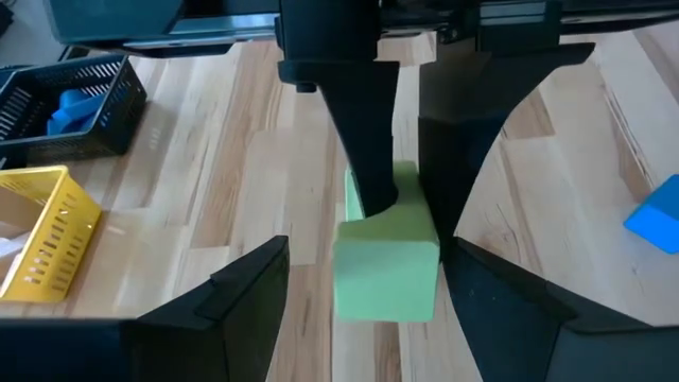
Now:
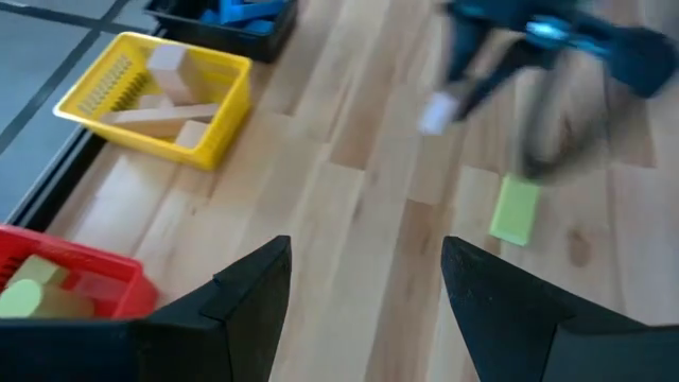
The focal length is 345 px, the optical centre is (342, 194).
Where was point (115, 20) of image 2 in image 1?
hidden
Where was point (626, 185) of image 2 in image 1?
[527, 164]
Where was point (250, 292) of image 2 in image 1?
on the gripper
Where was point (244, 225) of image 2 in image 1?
hidden
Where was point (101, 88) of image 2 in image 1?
out of view
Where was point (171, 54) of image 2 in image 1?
out of view
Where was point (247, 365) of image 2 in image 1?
on the gripper
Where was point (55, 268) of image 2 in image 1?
out of view
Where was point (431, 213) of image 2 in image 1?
[309, 275]
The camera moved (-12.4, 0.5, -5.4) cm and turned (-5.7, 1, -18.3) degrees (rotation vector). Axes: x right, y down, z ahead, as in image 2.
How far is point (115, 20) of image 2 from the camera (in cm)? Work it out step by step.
In image 1: hidden, so can't triangulate
Estimated depth ≈ 165.8 cm
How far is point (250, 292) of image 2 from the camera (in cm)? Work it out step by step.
In image 1: it moves with the camera, so can't triangulate
Estimated depth ≈ 6.8 cm
